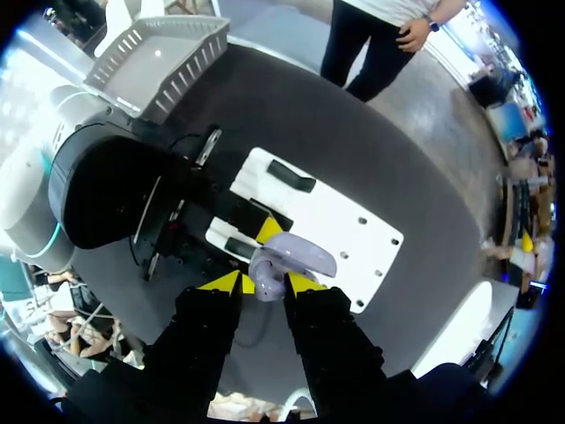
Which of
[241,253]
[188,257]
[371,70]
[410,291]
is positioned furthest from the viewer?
[371,70]

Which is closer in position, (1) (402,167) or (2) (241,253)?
(2) (241,253)

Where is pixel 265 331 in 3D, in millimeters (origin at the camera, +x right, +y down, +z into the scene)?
(-11, 215, 270)

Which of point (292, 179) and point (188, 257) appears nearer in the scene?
point (188, 257)

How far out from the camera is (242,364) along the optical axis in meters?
0.27

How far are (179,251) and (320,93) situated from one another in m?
0.31

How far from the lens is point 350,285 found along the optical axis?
26.2cm

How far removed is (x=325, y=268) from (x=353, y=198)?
20.1cm

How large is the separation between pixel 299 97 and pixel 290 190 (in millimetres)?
158

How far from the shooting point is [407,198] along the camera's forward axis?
26.8 cm

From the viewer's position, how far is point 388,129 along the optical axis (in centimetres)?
26.8

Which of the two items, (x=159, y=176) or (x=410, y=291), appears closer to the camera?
(x=159, y=176)

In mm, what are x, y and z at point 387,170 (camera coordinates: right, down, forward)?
(194, -60, 268)

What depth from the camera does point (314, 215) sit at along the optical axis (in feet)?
0.86

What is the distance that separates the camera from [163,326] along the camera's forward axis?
10.56 inches

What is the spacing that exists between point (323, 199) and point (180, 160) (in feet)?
0.67

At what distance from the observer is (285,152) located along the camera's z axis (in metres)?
0.27

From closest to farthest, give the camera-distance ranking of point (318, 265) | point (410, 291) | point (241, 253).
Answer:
1. point (318, 265)
2. point (241, 253)
3. point (410, 291)

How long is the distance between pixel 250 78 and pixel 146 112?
182 millimetres

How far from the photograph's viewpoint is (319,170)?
26.9cm

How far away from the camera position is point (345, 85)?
806 millimetres

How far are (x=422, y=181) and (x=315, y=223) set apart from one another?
0.766 feet

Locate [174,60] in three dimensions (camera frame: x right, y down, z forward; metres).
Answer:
(-0.210, -0.316, 0.270)
